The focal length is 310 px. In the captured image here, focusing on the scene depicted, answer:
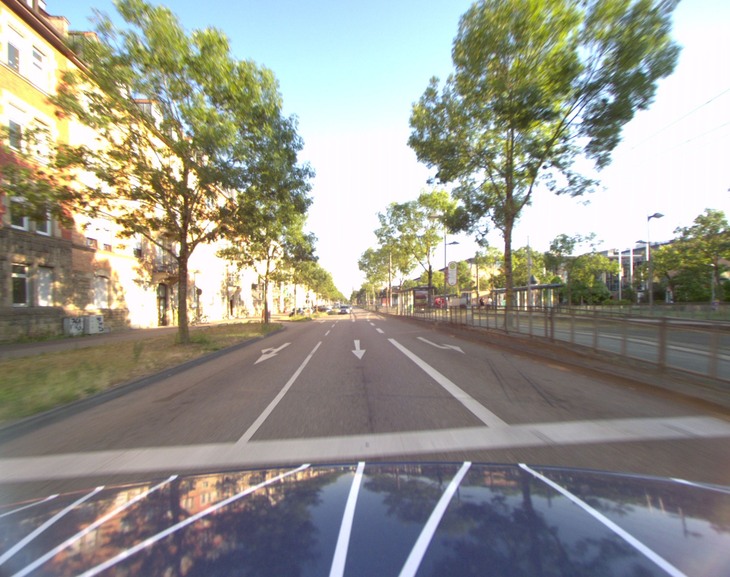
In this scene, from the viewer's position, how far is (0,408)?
181 inches

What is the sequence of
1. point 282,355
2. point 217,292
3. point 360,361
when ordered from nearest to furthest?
point 360,361 → point 282,355 → point 217,292

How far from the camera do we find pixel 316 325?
25.1 metres

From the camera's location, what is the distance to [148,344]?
1334 cm

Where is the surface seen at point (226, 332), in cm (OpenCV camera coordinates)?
(-822, 267, 1843)

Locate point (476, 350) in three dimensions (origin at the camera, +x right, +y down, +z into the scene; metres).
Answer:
(3.80, 2.12, 10.54)

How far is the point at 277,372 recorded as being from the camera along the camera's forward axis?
806cm

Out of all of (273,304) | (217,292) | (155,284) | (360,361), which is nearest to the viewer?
(360,361)

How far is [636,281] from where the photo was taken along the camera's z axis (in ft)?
137

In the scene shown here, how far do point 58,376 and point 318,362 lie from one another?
6.16 m

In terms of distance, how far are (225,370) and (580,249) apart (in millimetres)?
23706

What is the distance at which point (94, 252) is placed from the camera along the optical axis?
59.0 ft

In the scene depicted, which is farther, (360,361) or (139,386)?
(360,361)

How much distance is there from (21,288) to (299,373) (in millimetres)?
18247

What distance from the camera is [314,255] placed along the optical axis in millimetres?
24886

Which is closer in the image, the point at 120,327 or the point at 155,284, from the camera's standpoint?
the point at 120,327

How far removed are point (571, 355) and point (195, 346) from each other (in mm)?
11923

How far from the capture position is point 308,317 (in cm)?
3373

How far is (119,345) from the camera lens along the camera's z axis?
13.0m

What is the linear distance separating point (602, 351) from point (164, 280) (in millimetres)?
26327

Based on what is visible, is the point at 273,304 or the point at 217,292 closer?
the point at 217,292

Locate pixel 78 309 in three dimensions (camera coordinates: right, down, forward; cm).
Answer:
(-1552, 118, 1678)

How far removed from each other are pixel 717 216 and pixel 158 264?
42.5m
